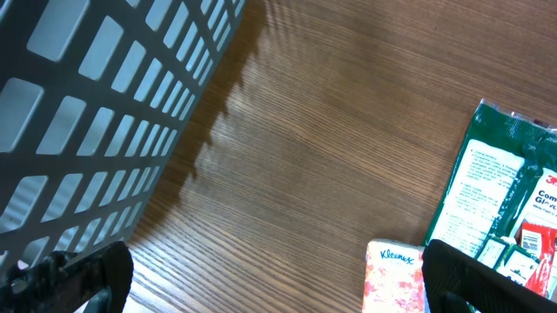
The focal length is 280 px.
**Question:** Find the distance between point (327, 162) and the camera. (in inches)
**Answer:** 11.8 inches

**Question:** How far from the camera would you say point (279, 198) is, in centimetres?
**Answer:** 30.0 centimetres

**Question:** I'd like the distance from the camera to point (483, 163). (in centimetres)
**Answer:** 28.1 centimetres

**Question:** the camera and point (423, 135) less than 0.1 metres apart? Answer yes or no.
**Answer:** No

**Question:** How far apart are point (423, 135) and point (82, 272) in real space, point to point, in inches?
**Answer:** 12.1 inches

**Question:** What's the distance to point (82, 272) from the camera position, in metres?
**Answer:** 0.074 metres

